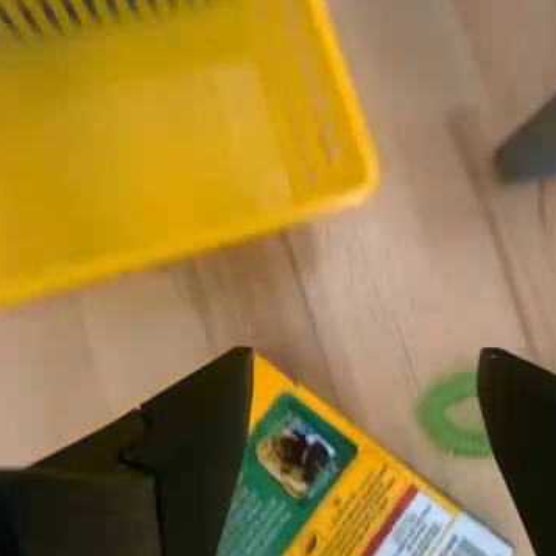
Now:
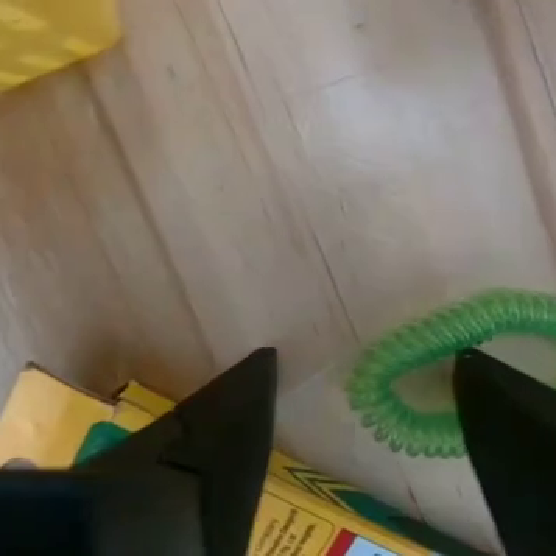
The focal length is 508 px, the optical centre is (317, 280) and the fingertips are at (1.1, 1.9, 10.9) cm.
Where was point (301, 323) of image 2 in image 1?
[386, 374]
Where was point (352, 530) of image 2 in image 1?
[417, 486]
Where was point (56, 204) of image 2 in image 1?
[257, 294]
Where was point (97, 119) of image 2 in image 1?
[286, 254]
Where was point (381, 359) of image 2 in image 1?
[433, 395]
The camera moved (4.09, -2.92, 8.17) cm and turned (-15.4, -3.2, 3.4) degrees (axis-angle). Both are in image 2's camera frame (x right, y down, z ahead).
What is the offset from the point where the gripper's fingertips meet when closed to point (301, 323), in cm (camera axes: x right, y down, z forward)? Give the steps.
In image 1: (386, 374)
Lens distortion: small
With the camera's turn undone = (386, 374) rotated by (15.4, 3.2, -3.4) degrees = (416, 231)
Disparity in x = 416 - 301 = 115 px
Pixels from centre = 416 - 317 = 99 px
Depth = (focal length * move right - pixels from centre * move ahead) / disparity = (508 * 4.09 - 99 * 8.17) / 115 = (2077.72 - 808.83) / 115 = 1268.89 / 115 = 11.0 cm
Right of the camera = (x - centre x) * depth / focal length = (301 - 317) * 11.0 / 508 = -0.3 cm
Down from the camera = (y - centre y) * depth / focal length = (323 - 280) * 11.0 / 508 = 0.9 cm
Offset = (right, down, depth) - fingertips = (-0.3, 0.9, 11.0) - (1.1, 1.9, 10.9) = (-1.4, -1.0, 0.1) cm
Between the fingers? yes
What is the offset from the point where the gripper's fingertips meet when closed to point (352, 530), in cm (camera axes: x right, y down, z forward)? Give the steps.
In image 1: (417, 486)
Lens distortion: small
With the camera's turn undone = (417, 486) rotated by (15.4, 3.2, -3.4) degrees = (447, 334)
Disparity in y = 334 - 530 = -196 px
Pixels from centre = 334 - 280 = 54 px
Depth = (focal length * move down - pixels from centre * move ahead) / disparity = (508 * (-2.92) - 54 * 8.17) / (-196) = (-1483.36 - 441.18) / (-196) = -1924.54 / (-196) = 9.8 cm
Right of the camera = (x - centre x) * depth / focal length = (352 - 317) * 9.8 / 508 = 0.7 cm
Down from the camera = (y - centre y) * depth / focal length = (530 - 280) * 9.8 / 508 = 4.8 cm
Offset = (right, down, depth) - fingertips = (0.7, 4.8, 9.8) - (1.1, 1.9, 10.9) = (-0.4, 2.9, -1.1) cm
Between the fingers? no
